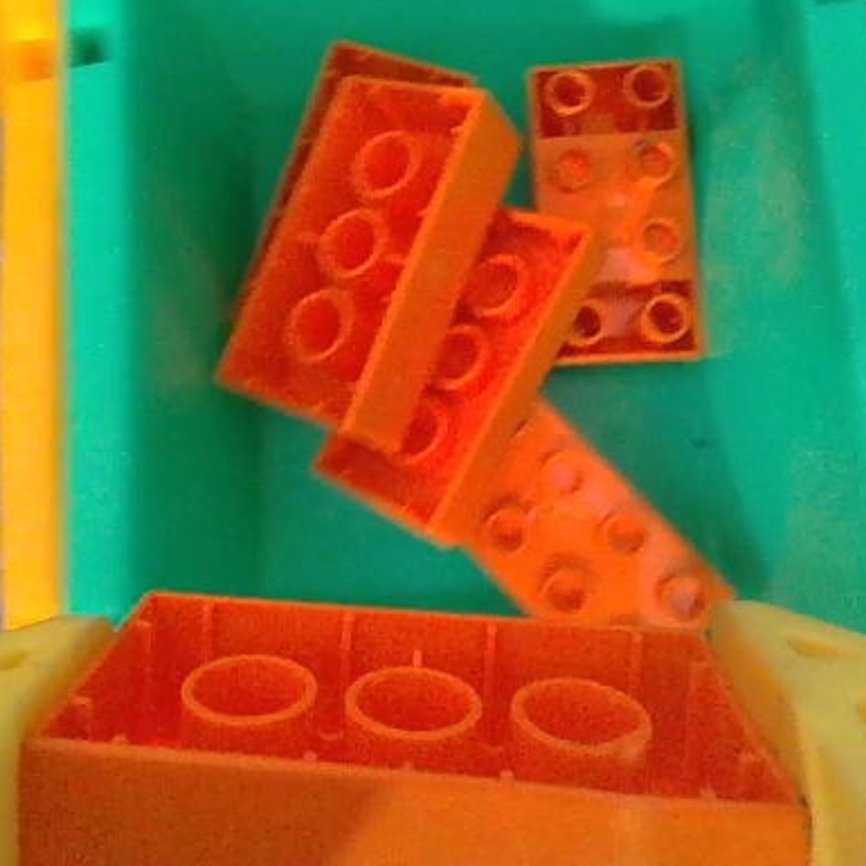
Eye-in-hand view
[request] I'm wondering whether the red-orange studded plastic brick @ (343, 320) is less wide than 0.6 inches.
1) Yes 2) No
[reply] 2
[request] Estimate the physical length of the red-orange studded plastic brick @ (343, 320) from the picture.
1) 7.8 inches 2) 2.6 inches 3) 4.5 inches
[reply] 2
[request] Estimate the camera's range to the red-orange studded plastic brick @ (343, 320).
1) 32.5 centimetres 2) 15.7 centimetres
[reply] 2
